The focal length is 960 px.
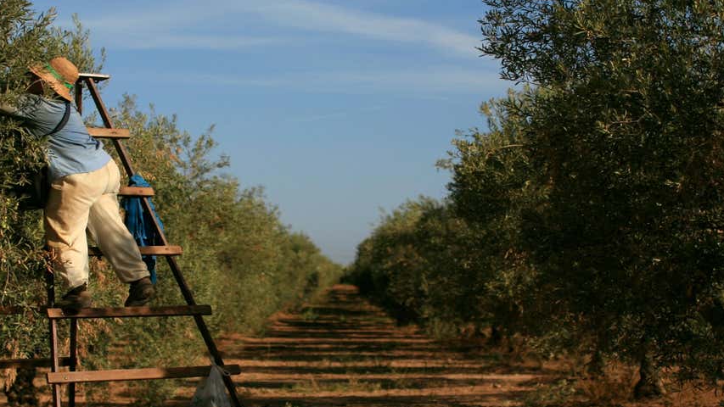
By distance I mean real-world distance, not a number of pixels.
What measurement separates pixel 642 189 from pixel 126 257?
14.2 feet

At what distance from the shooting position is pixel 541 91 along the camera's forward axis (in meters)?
11.6

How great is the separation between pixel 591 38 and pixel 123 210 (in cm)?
468

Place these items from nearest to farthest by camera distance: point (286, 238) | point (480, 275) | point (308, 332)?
point (480, 275) < point (308, 332) < point (286, 238)

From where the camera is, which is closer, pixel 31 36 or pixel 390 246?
pixel 31 36

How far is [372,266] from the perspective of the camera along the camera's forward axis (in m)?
65.2

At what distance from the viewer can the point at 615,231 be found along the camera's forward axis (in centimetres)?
842

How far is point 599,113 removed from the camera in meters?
7.99

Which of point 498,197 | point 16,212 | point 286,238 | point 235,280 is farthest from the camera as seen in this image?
point 286,238

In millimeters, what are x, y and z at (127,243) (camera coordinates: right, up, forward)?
(-2009, -347, 8145)

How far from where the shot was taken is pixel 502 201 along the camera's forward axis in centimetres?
1787

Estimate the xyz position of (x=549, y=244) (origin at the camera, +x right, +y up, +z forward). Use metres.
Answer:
(1.91, -0.43, 9.89)

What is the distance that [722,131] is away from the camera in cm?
757

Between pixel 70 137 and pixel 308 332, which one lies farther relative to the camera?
pixel 308 332

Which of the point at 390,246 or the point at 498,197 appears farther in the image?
the point at 390,246

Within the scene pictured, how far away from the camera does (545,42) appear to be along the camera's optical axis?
29.3ft

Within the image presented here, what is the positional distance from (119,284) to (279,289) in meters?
42.0

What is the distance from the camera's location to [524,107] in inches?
397

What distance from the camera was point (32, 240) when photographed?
24.8 feet

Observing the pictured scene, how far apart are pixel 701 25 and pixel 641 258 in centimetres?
193

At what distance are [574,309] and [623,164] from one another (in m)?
2.35

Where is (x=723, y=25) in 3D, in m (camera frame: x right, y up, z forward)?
(2.77, 1.36, 7.57)

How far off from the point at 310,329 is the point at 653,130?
45650mm
